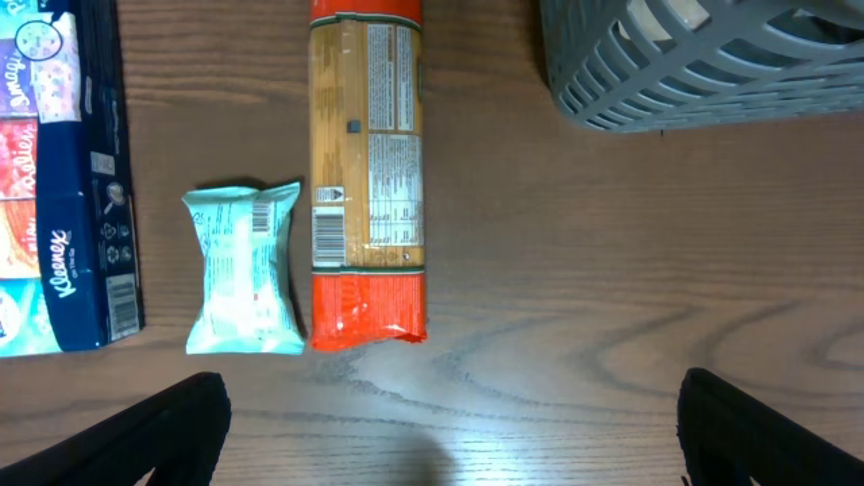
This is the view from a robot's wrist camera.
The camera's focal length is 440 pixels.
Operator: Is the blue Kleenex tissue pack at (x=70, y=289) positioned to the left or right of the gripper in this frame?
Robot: To bring the tool in line with the blue Kleenex tissue pack at (x=70, y=289), nudge it left.
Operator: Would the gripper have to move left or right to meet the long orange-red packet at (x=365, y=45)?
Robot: The long orange-red packet at (x=365, y=45) is positioned to the gripper's left.
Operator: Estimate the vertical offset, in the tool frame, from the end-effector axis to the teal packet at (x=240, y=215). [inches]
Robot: For the arm to point straight at the teal packet at (x=240, y=215), its up/down shift in the gripper's own frame is 1.9 in down.
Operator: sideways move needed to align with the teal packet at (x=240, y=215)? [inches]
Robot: The horizontal offset in the image from the tool tip to the teal packet at (x=240, y=215) is 5.5 in left.
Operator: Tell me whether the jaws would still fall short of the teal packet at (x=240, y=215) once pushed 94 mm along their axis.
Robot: yes
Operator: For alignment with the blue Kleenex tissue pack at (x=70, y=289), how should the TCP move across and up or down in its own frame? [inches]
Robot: To center the blue Kleenex tissue pack at (x=70, y=289) on the tool axis, the gripper moves 9.6 in left and 3.3 in down.
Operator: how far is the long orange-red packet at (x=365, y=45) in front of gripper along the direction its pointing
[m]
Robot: The along-axis distance from the fingertips to the long orange-red packet at (x=365, y=45) works out to 0.266 m.
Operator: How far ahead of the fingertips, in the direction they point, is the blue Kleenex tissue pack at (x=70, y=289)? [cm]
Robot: The fingertips would come level with the blue Kleenex tissue pack at (x=70, y=289) after a forward move of 17.6 cm.
